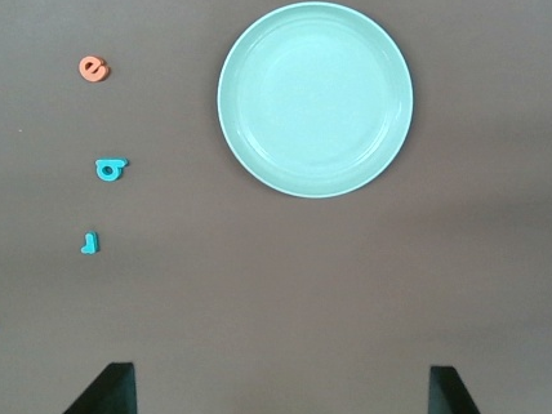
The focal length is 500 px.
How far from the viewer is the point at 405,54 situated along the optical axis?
1.655 feet

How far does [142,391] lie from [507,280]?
1.590 feet

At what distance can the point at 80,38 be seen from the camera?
52.8 cm

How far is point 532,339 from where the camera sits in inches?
23.70

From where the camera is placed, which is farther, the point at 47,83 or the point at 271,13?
the point at 47,83

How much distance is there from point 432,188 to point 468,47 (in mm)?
156

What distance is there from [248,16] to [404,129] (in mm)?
197

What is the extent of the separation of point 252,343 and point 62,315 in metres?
0.237

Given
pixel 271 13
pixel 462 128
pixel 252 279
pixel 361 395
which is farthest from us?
pixel 361 395

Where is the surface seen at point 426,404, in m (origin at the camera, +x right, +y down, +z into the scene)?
(0.198, 0.260, 0.646)

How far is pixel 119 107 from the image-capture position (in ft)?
1.802

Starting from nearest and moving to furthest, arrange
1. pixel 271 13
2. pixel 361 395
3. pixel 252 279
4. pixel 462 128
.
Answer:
pixel 271 13, pixel 462 128, pixel 252 279, pixel 361 395

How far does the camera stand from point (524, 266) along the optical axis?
1.873 feet

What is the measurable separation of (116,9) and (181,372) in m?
0.438

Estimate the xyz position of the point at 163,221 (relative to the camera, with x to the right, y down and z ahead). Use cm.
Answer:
(-12.9, 1.6, 59.0)

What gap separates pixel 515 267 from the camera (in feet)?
1.879

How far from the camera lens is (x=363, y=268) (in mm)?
589

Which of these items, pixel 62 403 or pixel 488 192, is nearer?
pixel 488 192

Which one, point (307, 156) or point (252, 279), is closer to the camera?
point (307, 156)

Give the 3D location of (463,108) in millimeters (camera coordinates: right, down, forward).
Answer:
(202, -105, 518)

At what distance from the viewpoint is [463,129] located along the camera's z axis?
0.524 meters

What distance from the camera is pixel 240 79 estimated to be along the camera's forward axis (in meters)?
0.516

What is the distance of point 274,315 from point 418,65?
0.338 metres
